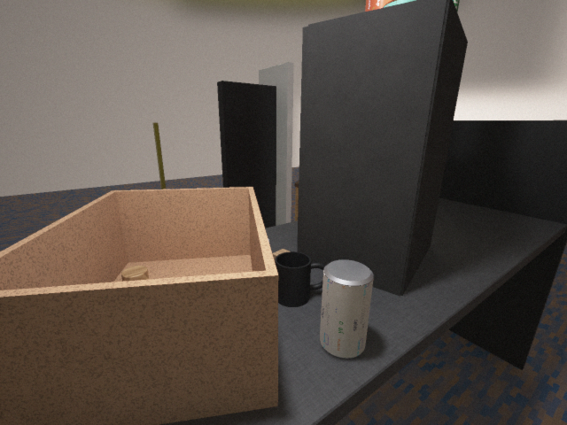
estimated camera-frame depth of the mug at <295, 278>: 48 cm
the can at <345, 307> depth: 36 cm
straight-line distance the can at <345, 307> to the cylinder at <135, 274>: 41 cm
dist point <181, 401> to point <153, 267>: 38 cm
